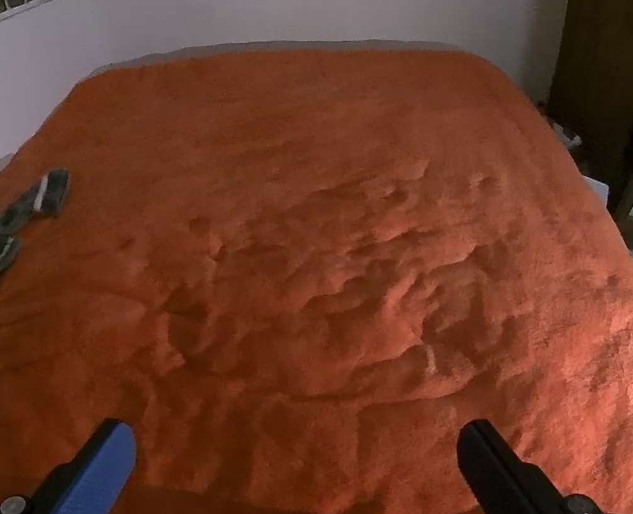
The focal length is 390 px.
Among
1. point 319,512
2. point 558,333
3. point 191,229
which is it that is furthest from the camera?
point 191,229

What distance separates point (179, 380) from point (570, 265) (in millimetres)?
546

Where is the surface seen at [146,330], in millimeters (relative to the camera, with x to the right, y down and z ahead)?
(-208, 86, 434)

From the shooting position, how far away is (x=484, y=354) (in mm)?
395

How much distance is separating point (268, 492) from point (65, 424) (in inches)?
9.84

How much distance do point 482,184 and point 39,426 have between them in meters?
0.744

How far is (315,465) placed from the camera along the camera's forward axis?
12.64 inches

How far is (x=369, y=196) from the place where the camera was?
59.4cm

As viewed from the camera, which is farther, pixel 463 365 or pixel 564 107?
pixel 564 107

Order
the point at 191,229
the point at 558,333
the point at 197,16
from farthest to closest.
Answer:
the point at 197,16, the point at 191,229, the point at 558,333

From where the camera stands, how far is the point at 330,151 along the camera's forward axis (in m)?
0.693

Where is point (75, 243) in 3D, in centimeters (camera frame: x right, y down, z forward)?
(-39.7, -3.4, 55.3)

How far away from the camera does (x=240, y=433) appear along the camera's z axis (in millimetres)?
346

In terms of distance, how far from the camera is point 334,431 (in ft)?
1.131

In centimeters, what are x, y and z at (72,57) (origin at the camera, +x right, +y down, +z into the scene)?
(-88.5, -78.6, 109.9)

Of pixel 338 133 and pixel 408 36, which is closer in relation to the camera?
pixel 338 133

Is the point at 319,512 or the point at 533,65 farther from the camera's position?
the point at 533,65

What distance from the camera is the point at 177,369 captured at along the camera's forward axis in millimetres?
399

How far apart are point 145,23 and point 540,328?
1.606 m

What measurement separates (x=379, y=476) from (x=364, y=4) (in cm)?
142.9

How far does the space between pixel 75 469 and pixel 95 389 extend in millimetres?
372

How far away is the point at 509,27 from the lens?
1167 millimetres

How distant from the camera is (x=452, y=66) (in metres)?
1.030
